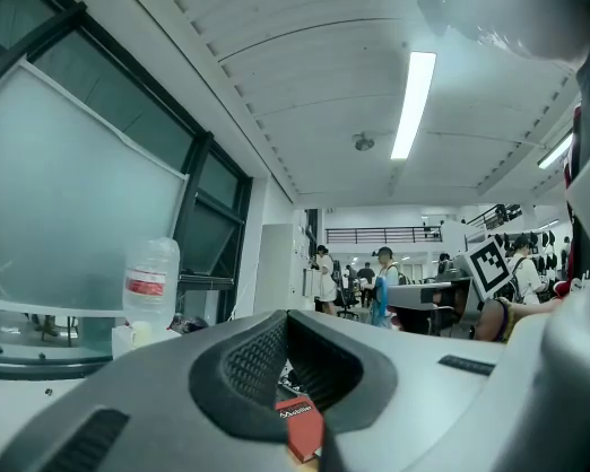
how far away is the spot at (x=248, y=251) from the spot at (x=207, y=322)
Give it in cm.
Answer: 109 cm
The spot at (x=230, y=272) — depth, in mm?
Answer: 2013 mm
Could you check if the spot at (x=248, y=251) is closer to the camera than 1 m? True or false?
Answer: false
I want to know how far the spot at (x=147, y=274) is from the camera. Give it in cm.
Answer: 58 cm
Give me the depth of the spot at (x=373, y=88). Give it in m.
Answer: 1.25 m
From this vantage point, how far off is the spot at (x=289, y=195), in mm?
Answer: 3168 mm
